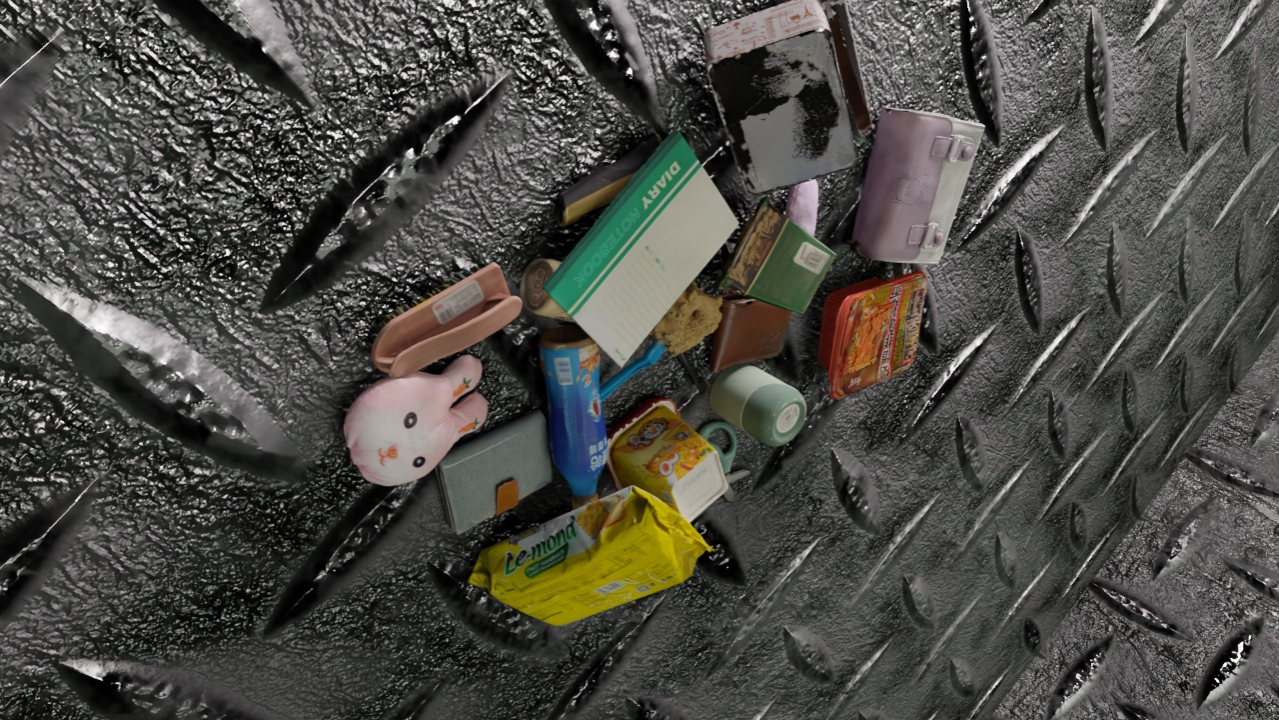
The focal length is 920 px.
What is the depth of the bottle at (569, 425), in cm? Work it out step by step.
Opposite edges: (566, 325), (586, 502)
Real span ≈ 19.7 cm
Span in pixels = √((586 - 566)² + (502 - 325)²) = 178 px
Distance from the camera = focal length · real span / span in pixels = 920 · 19.7 / 178 = 101.8 cm
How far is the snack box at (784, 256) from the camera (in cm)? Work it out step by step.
Opposite edges: (774, 207), (726, 294)
Real span ≈ 11.6 cm
Span in pixels = √((774 - 726)² + (294 - 207)²) = 99 px
Distance from the camera = focal length · real span / span in pixels = 920 · 11.6 / 99 = 107.8 cm
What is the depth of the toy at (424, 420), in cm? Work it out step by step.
Opposite edges: (347, 446), (488, 403)
Real span ≈ 14.6 cm
Span in pixels = √((488 - 347)² + (446 - 403)²) = 147 px
Distance from the camera = focal length · real span / span in pixels = 920 · 14.6 / 147 = 91.4 cm
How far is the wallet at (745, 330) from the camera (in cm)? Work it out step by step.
Opposite edges: (714, 335), (786, 335)
Real span ≈ 9.4 cm
Span in pixels = 786 - 714 = 72 px
Distance from the camera = focal length · real span / span in pixels = 920 · 9.4 / 72 = 120.1 cm
